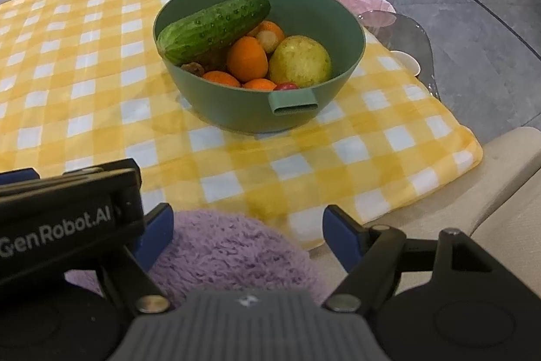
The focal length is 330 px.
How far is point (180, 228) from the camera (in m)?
0.161
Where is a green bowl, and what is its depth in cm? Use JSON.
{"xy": [300, 9], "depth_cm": 34.3}
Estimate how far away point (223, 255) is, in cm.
14.7
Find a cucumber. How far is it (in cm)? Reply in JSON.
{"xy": [211, 29], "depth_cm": 24.1}
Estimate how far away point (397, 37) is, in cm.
69.5
